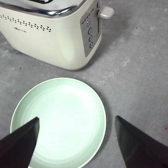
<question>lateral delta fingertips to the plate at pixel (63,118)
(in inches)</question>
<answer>1.2 left</answer>
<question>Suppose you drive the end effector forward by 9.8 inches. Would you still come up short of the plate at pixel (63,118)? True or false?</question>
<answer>false</answer>
